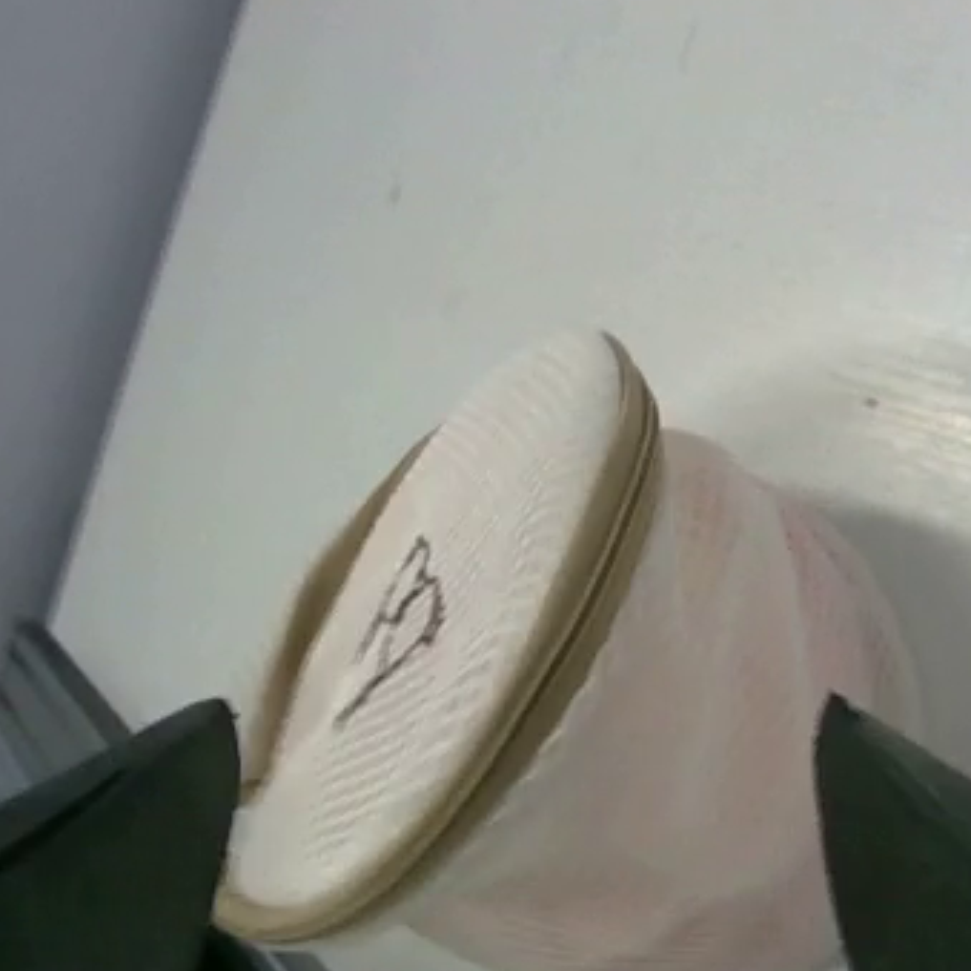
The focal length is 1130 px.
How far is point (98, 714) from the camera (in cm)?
63.1
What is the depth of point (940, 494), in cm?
30.2
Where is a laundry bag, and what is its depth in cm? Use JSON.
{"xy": [559, 660], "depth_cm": 19.0}
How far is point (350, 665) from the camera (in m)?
0.243
